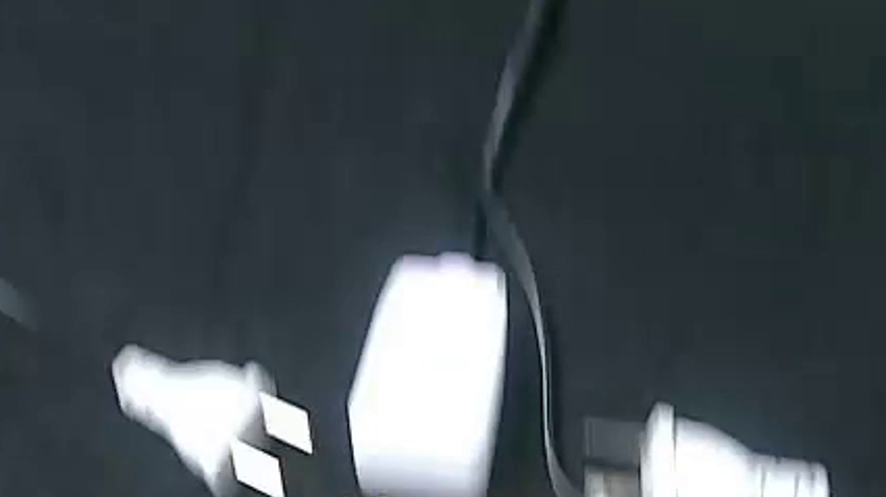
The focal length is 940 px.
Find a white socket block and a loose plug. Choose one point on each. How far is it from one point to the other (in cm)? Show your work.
White socket block: at (433, 383), depth ≈ 20.1 cm
Loose plug: at (198, 421), depth ≈ 21.3 cm
Offset across the image ≈ 5.3 cm
Depth offset = 21.3 - 20.1 = 1.2 cm
Straight-line distance = √(offset across the image² + depth offset²) = √(5.3² + 1.2²) = 5.4 cm
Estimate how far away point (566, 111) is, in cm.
26.5
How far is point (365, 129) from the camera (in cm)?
26.7
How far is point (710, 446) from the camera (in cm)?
20.2
